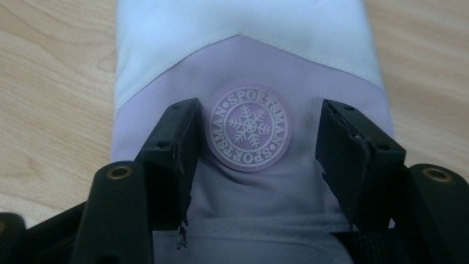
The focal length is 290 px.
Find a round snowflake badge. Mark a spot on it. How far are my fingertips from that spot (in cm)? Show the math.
Where the fingertips would meet: pixel (252, 132), depth ≈ 11.2 cm
Round snowflake badge: pixel (248, 128), depth ≈ 10.6 cm
Forward = object depth - fingertip depth = 10.6 - 11.2 = -0.6 cm
Right of the fingertips ≈ -0.2 cm
Down from the fingertips ≈ -0.2 cm
Distance = √(forward² + right² + down²) = √((-0.6)² + (-0.2)² + (-0.2)²) = 0.7 cm
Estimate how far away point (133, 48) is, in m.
0.12
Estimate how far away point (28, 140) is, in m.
0.13
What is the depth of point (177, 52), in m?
0.12
